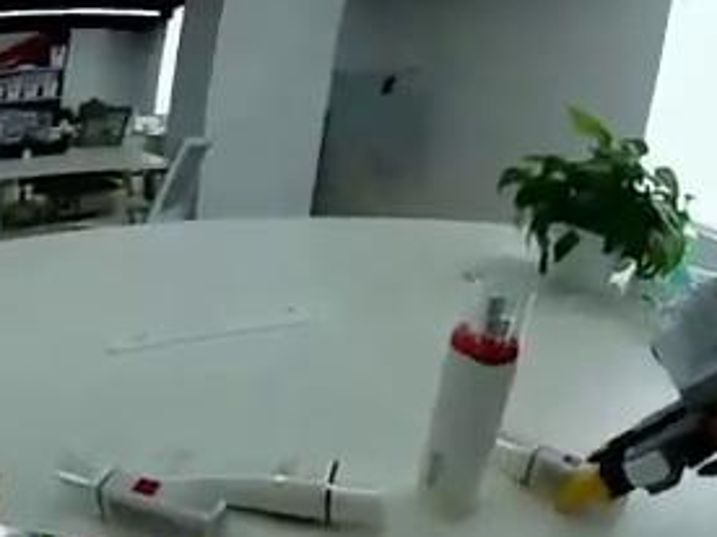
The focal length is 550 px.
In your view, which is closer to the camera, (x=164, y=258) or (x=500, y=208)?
(x=164, y=258)

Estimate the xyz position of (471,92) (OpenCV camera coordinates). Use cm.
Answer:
(63.6, -107.6, 312.5)

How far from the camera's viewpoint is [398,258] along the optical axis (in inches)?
41.87

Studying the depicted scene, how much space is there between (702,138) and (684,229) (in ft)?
4.917

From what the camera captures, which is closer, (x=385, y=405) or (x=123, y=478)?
(x=123, y=478)

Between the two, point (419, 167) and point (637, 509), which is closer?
point (637, 509)

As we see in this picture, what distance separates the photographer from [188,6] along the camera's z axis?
3031 millimetres

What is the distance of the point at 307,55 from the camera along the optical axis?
302.3 centimetres

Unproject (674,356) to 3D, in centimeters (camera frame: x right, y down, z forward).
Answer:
(20.8, 4.9, 31.9)

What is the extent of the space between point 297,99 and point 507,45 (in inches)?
47.96

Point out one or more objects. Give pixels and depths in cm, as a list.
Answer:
- potted plant [606,201]: 97.8 cm

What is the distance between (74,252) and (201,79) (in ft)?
7.399

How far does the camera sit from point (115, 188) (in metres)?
3.307

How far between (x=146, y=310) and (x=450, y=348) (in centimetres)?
44.8

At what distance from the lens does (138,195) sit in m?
3.338

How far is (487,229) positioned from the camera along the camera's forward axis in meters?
1.586

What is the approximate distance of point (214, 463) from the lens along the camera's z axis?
13.79 inches

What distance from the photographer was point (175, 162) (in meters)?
1.847
